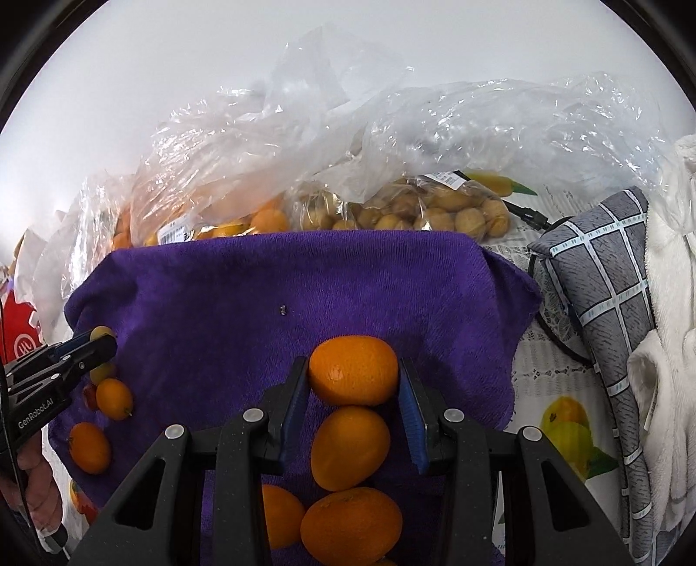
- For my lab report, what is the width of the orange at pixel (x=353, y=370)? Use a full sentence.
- The orange at pixel (x=353, y=370) is roughly 3.6 cm across.
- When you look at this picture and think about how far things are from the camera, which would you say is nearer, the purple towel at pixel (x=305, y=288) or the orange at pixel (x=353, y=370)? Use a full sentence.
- In the comparison between the purple towel at pixel (x=305, y=288) and the orange at pixel (x=353, y=370), the closer to the camera is the orange.
